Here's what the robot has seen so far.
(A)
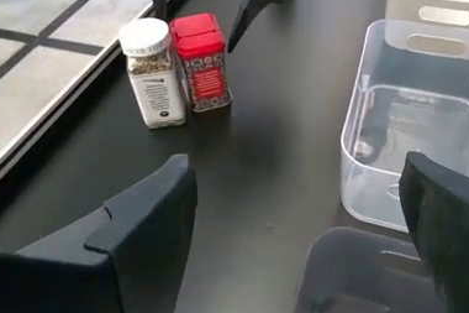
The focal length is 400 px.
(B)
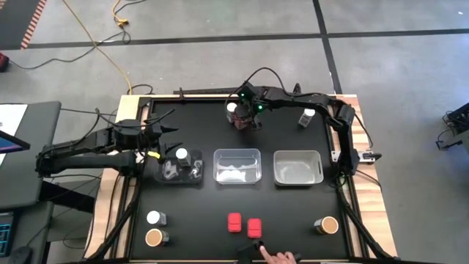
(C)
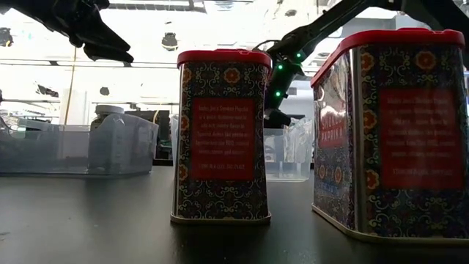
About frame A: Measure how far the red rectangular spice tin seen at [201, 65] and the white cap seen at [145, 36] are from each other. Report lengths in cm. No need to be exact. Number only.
7
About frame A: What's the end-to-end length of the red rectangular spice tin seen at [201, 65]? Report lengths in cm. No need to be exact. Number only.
10
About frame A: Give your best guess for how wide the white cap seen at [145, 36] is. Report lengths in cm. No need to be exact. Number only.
4
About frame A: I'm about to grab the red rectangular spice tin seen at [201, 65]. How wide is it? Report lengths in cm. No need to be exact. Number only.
4
